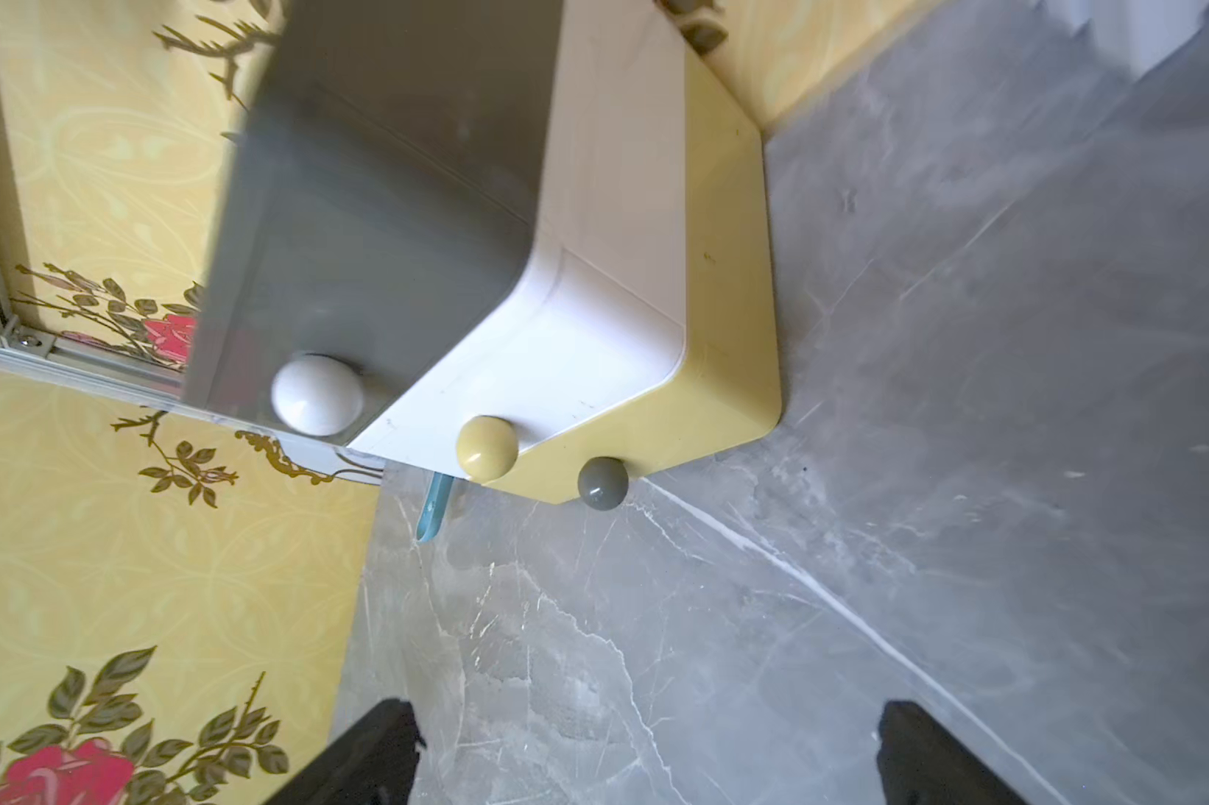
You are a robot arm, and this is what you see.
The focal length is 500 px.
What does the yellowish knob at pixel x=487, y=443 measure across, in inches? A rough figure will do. Maybe 1 in.
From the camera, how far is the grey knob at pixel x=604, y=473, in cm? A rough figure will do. The camera is 27 cm from the grey knob at pixel x=604, y=473.
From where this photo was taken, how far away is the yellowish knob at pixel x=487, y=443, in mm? Looks like 221 mm.
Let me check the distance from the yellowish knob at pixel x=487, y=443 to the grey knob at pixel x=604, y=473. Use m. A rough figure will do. Just about 0.07 m.
